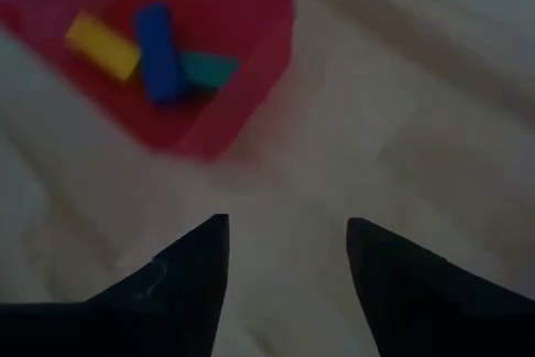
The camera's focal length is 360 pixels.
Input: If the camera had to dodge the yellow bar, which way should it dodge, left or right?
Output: Right.
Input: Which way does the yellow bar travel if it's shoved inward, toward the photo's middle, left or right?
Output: Right.
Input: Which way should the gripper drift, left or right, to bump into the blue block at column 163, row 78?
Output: Left.
